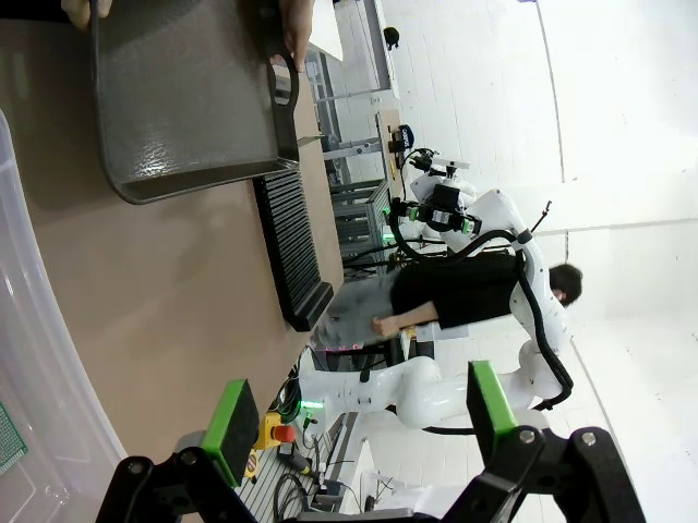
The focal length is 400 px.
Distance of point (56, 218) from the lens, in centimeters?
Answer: 28.0
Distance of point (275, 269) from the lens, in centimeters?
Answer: 70.3
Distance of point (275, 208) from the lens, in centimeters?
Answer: 69.0
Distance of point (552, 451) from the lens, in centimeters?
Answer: 9.8
